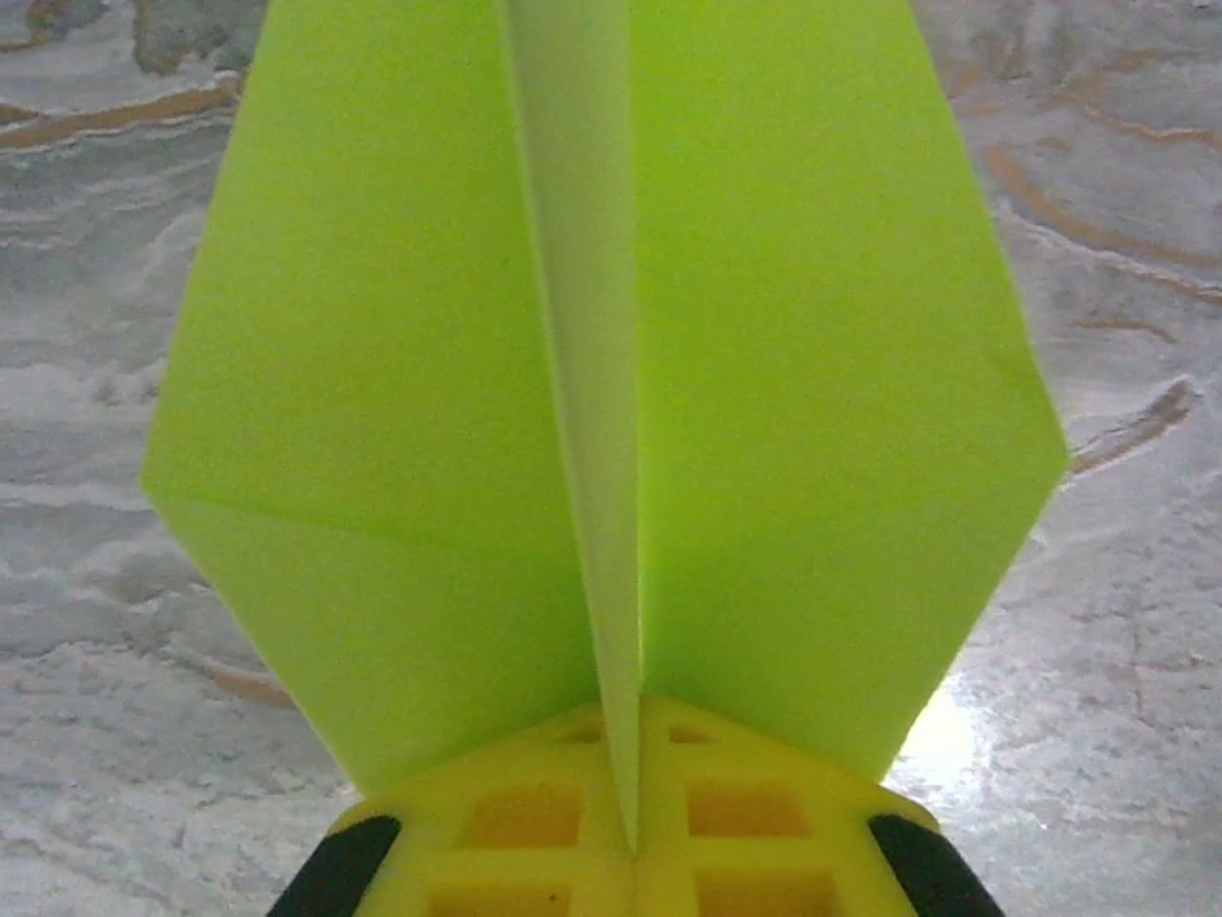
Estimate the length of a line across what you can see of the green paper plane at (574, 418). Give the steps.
Actual size ≈ 9.9 cm
Endpoints: (157, 418), (1054, 418)
Size in pixels = 1054 - 157 = 897 px
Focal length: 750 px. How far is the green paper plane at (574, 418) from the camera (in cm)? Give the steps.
Distance = focal length * actual size / size in pixels = 750 * 9.9 / 897 = 8.3 cm
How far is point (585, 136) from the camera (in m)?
0.083
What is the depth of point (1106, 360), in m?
0.116
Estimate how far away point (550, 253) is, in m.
0.083
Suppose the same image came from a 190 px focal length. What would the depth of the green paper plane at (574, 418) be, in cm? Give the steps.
Distance = focal length * actual size / size in pixels = 190 * 9.9 / 897 = 2.1 cm
